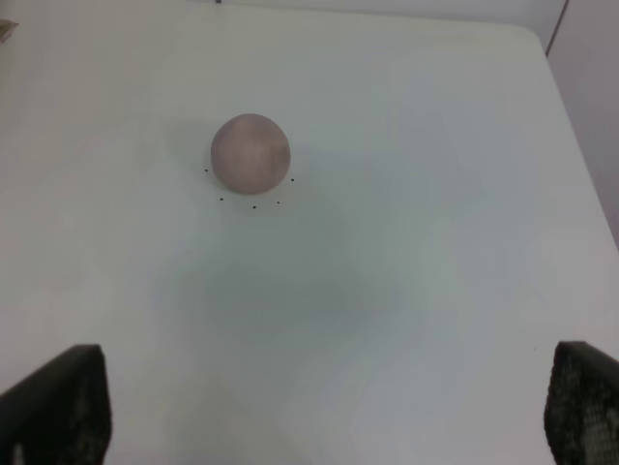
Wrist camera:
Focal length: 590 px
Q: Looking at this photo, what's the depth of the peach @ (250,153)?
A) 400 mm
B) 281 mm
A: A
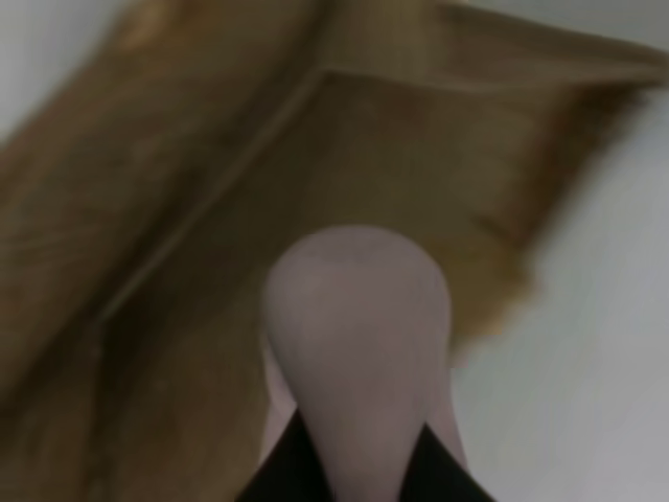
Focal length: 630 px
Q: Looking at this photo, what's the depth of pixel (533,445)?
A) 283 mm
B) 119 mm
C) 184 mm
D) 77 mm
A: A
